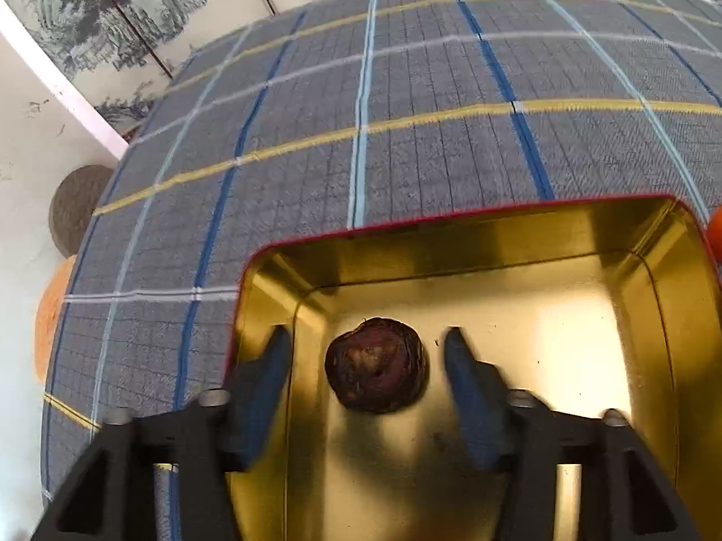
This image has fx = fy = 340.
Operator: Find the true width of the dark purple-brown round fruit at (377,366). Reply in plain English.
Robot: Side to side, the width of the dark purple-brown round fruit at (377,366) is about 3.8 cm.
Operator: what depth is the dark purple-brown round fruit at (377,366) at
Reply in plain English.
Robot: In this image, the depth of the dark purple-brown round fruit at (377,366) is roughly 11.1 cm.
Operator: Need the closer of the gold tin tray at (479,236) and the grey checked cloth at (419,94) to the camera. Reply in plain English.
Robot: Between the gold tin tray at (479,236) and the grey checked cloth at (419,94), the one closer to the camera is the gold tin tray.
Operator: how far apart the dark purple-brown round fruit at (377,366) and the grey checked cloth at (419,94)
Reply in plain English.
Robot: The distance separating the dark purple-brown round fruit at (377,366) and the grey checked cloth at (419,94) is roughly 18.5 cm.
